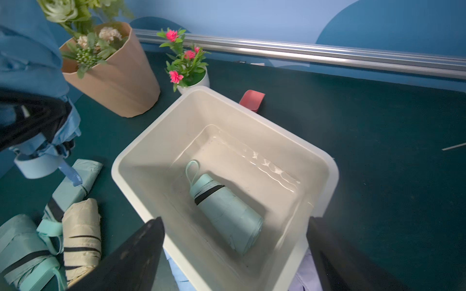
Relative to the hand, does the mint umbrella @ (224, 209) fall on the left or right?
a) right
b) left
b)
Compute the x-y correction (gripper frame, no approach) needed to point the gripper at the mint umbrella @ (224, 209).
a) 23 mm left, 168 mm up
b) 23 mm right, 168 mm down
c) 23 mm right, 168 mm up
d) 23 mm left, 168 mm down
d)
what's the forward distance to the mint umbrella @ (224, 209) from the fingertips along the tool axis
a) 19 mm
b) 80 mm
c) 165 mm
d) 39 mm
c)
